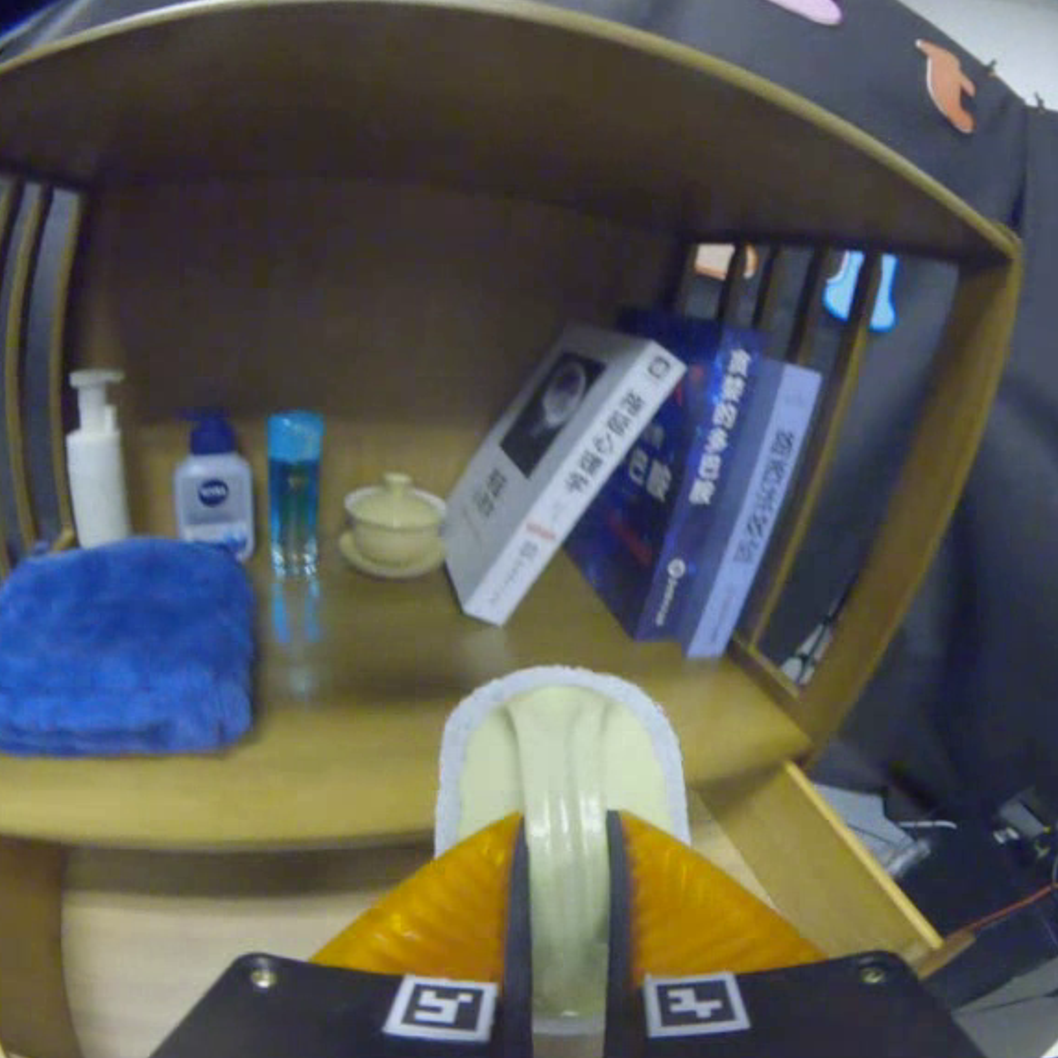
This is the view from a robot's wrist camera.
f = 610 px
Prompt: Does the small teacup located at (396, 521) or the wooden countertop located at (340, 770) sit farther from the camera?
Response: The small teacup.

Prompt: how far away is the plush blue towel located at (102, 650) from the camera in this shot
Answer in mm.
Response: Roughly 224 mm.

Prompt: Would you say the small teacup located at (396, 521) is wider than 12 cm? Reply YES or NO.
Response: NO.

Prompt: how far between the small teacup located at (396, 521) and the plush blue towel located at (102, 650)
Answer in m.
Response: Roughly 0.235 m.

